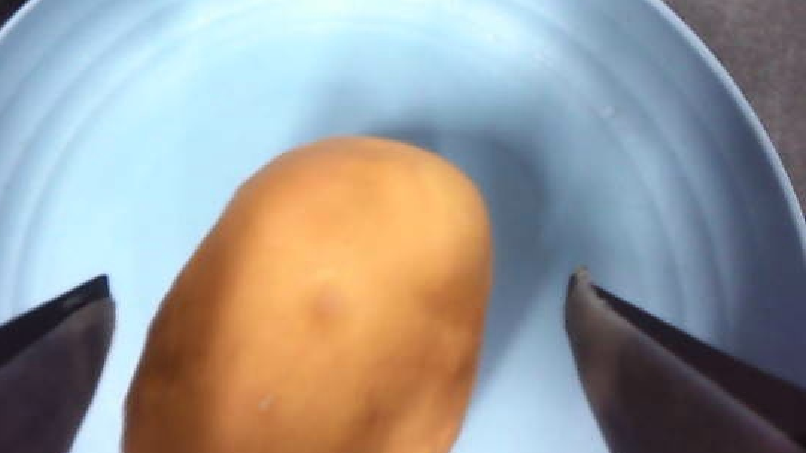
If each half of the frame held a separate inventory, which half's inventory, right or left, would be missing the plate at <264, 20>?
=> Right.
If the photo were flipped vertically, which side would the plate at <264, 20> be on, right or left?
=> Left.
